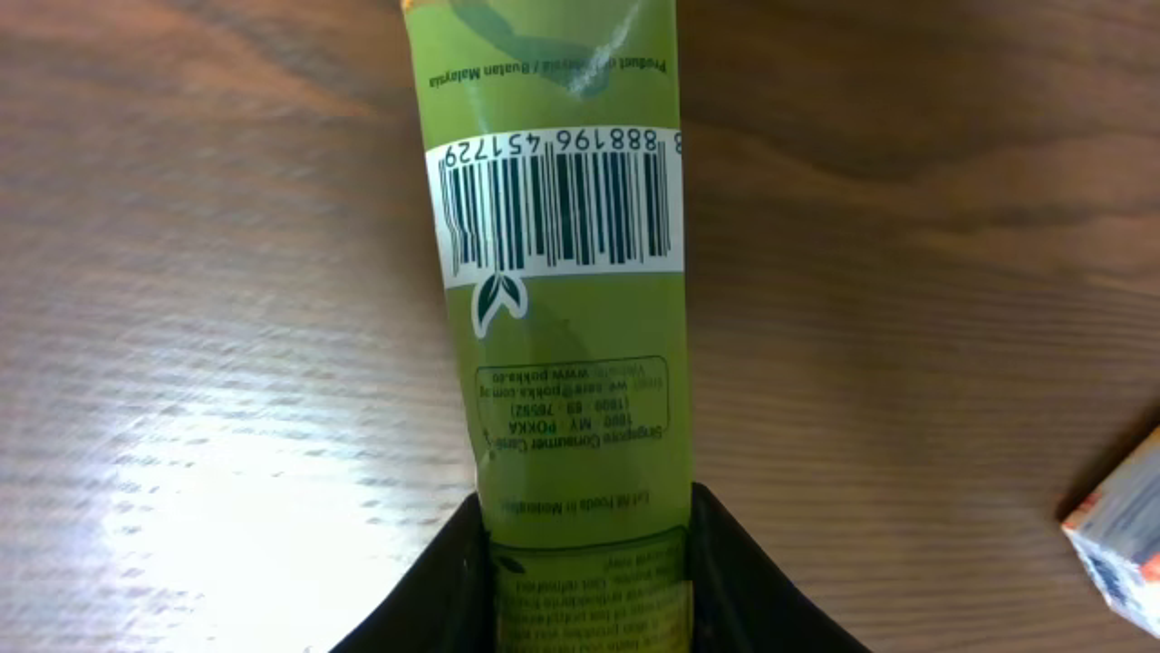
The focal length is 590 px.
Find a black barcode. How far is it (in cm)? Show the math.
Position in the image: (550, 209)
Edge pixels: (442, 213), (669, 200)
Size in pixels = √((669 − 442)² + (213 − 200)²) = 227 px
Actual size ≈ 3.1 cm
Distance from the camera = focal length × actual size ÷ size in pixels = 590 × 3.1 ÷ 227 = 8.1 cm
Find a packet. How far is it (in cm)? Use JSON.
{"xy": [546, 73], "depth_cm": 7.4}
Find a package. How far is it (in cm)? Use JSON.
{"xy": [1113, 523], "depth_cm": 19.6}
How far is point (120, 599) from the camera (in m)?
0.133
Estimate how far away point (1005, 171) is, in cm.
17.4
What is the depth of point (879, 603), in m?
0.192
